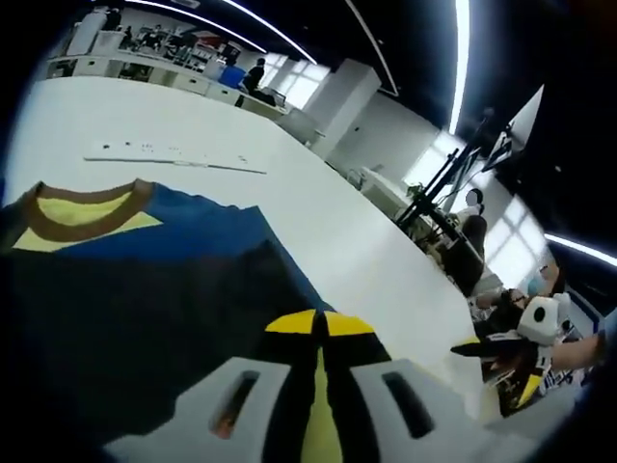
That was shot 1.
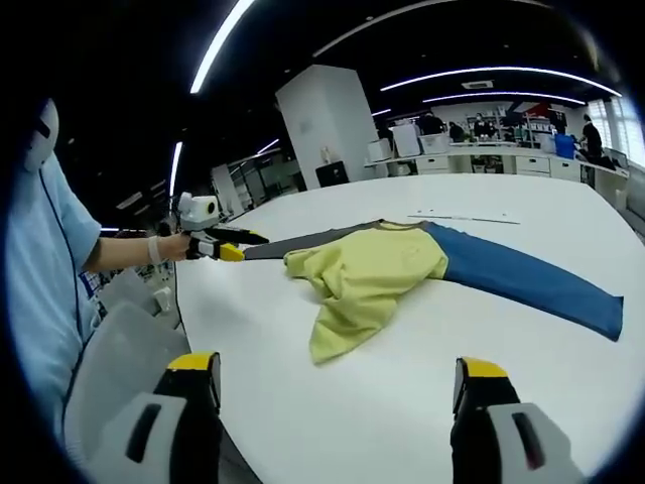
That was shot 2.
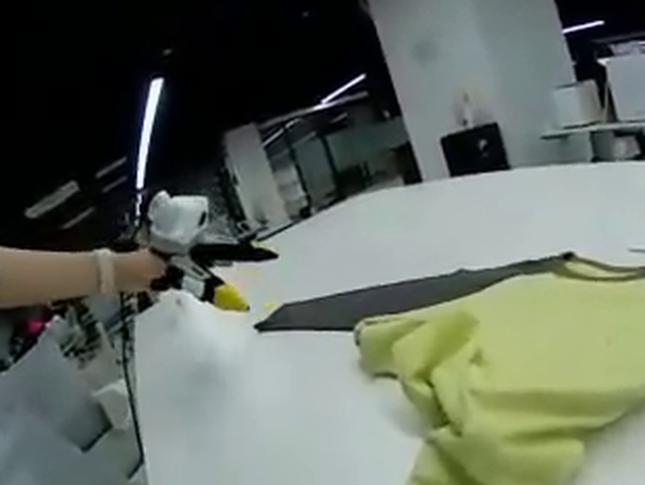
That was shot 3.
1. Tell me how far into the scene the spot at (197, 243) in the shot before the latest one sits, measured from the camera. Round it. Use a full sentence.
The z-distance from the camera to the spot at (197, 243) in the shot before the latest one is 33 cm.
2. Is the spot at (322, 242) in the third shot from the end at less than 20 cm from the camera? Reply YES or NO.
NO.
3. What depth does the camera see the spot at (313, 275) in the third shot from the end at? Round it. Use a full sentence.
The range from the camera to the spot at (313, 275) in the third shot from the end is 20 cm.
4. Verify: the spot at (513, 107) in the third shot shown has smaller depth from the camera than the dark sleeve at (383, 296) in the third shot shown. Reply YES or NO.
NO.
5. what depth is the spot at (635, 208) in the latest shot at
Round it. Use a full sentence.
From where the picture was taken, the spot at (635, 208) in the latest shot is about 55 cm away.
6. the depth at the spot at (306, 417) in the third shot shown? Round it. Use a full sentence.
The distance between the lens and the spot at (306, 417) in the third shot shown is 36 cm.
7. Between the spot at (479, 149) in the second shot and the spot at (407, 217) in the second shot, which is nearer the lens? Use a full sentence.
Depth-wise, of the spot at (407, 217) in the second shot and the spot at (479, 149) in the second shot, the nearer is the spot at (407, 217) in the second shot.
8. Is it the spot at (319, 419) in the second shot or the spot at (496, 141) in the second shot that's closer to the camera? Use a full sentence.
Looking at the spot at (319, 419) in the second shot and the spot at (496, 141) in the second shot, what sits nearer the lens is the spot at (319, 419) in the second shot.
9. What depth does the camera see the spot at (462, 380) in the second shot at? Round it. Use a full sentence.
The camera sees the spot at (462, 380) in the second shot at a depth of 7 cm.
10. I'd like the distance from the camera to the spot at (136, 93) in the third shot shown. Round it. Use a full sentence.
The spot at (136, 93) in the third shot shown lies at roughly 418 cm from the camera.
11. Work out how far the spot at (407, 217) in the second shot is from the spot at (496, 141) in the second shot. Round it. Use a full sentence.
The spot at (407, 217) in the second shot and the spot at (496, 141) in the second shot are 536 cm apart.
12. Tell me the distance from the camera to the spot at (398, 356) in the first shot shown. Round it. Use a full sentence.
Along the camera's viewing axis, the spot at (398, 356) in the first shot shown is 17 cm out.
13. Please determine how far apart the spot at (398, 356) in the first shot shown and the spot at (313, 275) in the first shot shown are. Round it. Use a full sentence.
distance from the spot at (398, 356) in the first shot shown to the spot at (313, 275) in the first shot shown is roughly 13 cm
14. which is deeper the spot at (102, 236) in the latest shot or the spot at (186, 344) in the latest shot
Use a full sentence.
From the camera's viewpoint, the farther of the spot at (102, 236) in the latest shot and the spot at (186, 344) in the latest shot is the spot at (102, 236) in the latest shot.
